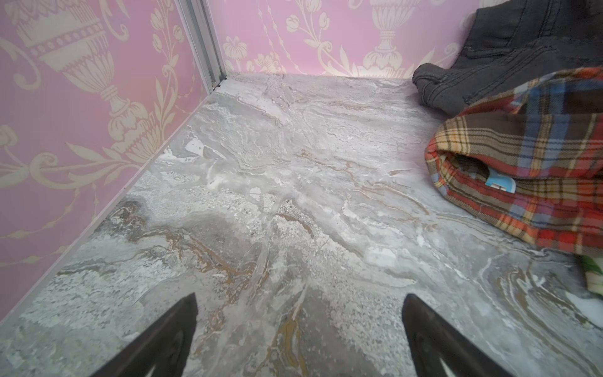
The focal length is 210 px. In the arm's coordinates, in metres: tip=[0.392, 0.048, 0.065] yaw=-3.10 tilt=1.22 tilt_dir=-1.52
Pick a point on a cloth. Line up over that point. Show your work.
Cloth: at (530, 132)
Spot straight below the gripper: (300, 334)
Gap right in the image ≈ 0.187 m
Gap up in the image ≈ 0.114 m
Image right, in the arm's axes = (cos(yaw), sin(yaw)) = (cos(-3.10), sin(-3.10)) = (-0.999, -0.042)
Image up, in the arm's axes = (-sin(yaw), cos(yaw)) = (0.042, -0.999)
Move = gap right × image right + gap up × image up = 0.187 × (-0.999, -0.042) + 0.114 × (0.042, -0.999) = (-0.182, -0.122) m
Goal = tip + move = (0.392, 0.048) + (-0.182, -0.122) = (0.210, -0.074) m
Distance to move = √((-0.182)² + (-0.122)²) = 0.219 m
Lined up to begin with (within 0.02 m)? 0.219 ≥ 0.02, so no
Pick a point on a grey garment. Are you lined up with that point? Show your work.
Grey garment: at (530, 38)
Spot straight below the gripper: (300, 334)
Gap right in the image ≈ 0.316 m
Gap up in the image ≈ 0.297 m
Image right, in the arm's axes = (cos(yaw), sin(yaw)) = (cos(-3.10), sin(-3.10)) = (-0.999, -0.042)
Image up, in the arm's axes = (-sin(yaw), cos(yaw)) = (0.042, -0.999)
Move = gap right × image right + gap up × image up = 0.316 × (-0.999, -0.042) + 0.297 × (0.042, -0.999) = (-0.303, -0.310) m
Goal = tip + move = (0.392, 0.048) + (-0.303, -0.310) = (0.089, -0.262) m
Distance to move = √((-0.303)² + (-0.310)²) = 0.433 m
Lined up (within 0.02 m)? 0.433 ≥ 0.02, so no
